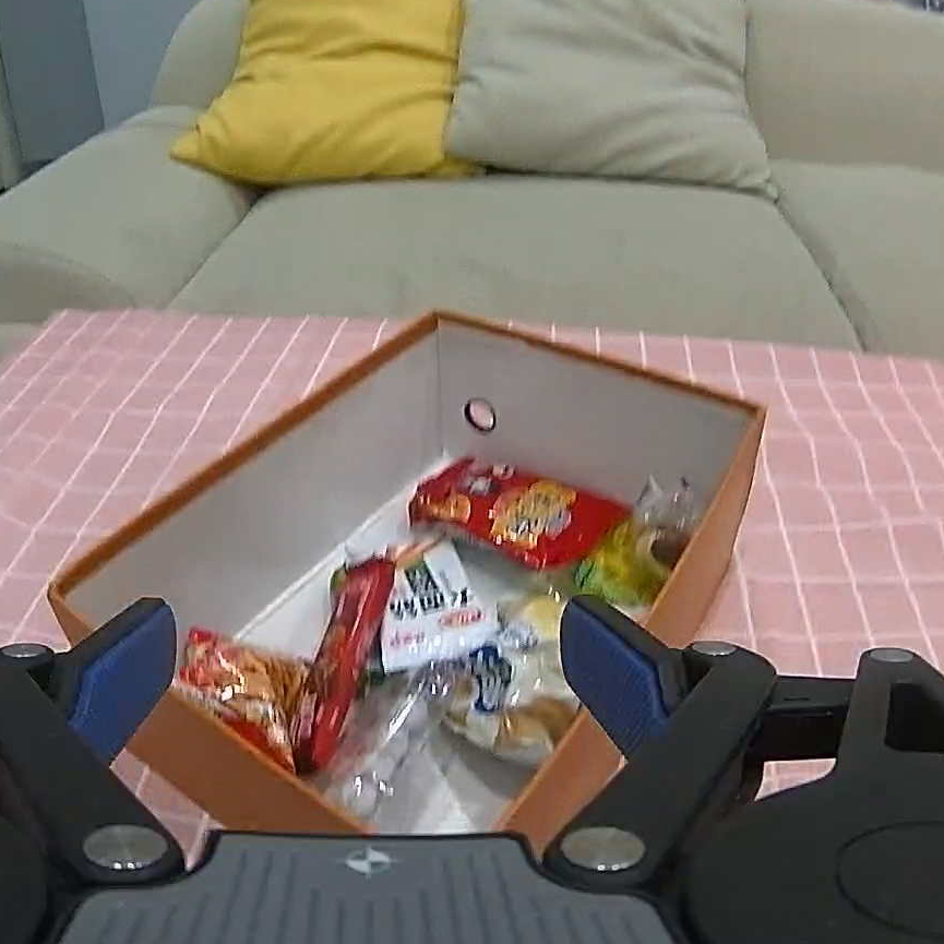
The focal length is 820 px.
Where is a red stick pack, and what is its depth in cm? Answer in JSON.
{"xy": [347, 660], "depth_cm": 37.0}
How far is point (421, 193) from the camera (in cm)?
98.4
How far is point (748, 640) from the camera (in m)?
0.40
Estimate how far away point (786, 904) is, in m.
0.05
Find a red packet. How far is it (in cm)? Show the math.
Location: (516, 513)
Edges: (419, 484), (602, 544)
Size in pixels = sqrt((602 - 419)^2 + (544 - 484)^2) = 193 px
True size: about 11.5 cm
Depth = focal length * true size / size in pixels = 820 * 11.5 / 193 = 48.9 cm
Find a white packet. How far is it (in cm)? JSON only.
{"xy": [434, 606], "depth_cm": 40.3}
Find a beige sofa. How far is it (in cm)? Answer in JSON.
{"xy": [473, 257], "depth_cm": 83.0}
